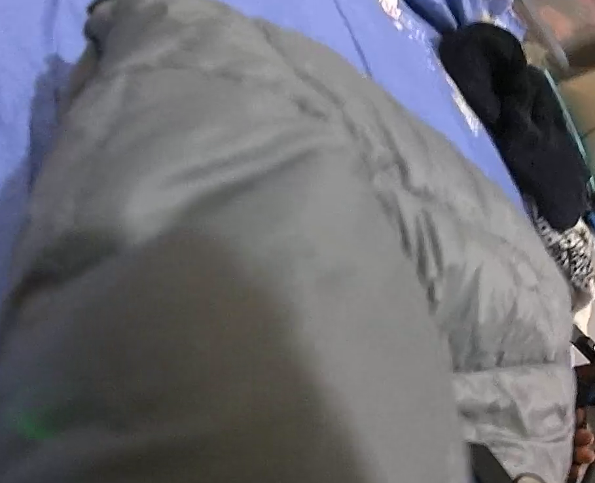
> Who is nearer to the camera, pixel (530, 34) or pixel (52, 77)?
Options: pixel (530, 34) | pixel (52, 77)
pixel (52, 77)
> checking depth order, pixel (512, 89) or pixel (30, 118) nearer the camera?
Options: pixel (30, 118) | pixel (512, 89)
pixel (30, 118)
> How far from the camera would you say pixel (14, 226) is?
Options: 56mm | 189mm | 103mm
103mm
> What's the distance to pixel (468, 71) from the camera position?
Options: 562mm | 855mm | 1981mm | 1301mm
562mm
